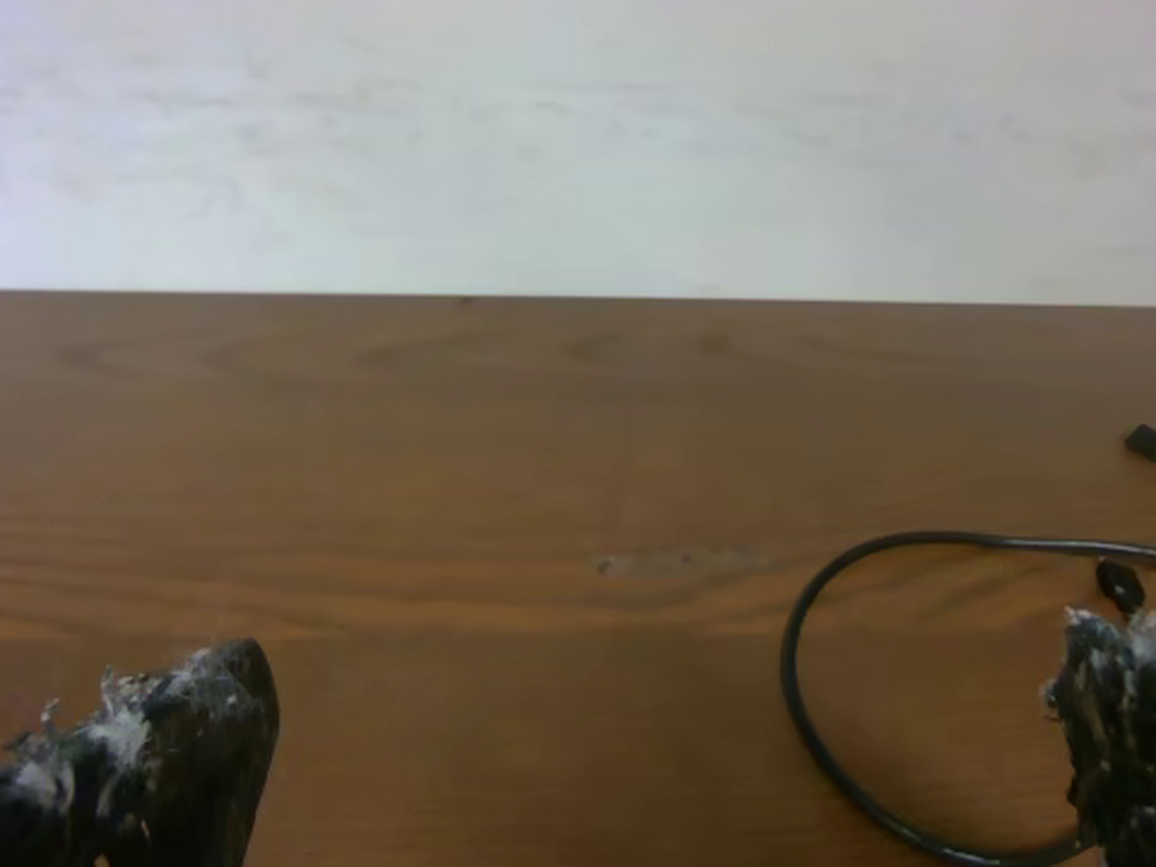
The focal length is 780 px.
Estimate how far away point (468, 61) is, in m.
0.523
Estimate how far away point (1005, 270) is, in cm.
62.3
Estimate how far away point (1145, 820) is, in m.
0.081
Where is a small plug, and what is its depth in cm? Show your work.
Position in the image: (1121, 586)
Opposite edges: (1100, 561), (1140, 606)
Size in pixels = √((1140 - 1100)² + (606 - 561)²) = 60 px
Physical size ≈ 2.5 cm
Distance from the camera = focal length × physical size / size in pixels = 780 × 2.5 / 60 = 32.5 cm
